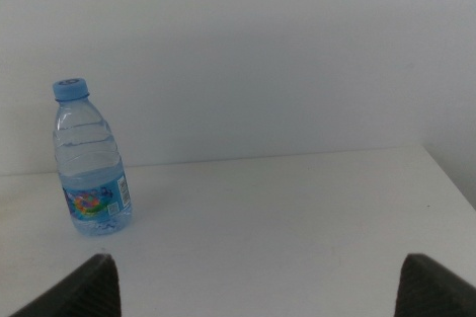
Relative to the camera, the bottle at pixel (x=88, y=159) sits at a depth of 48 centimetres.
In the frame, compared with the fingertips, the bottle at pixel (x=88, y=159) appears higher.
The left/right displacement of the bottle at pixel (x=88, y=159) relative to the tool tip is 16 centimetres to the left.
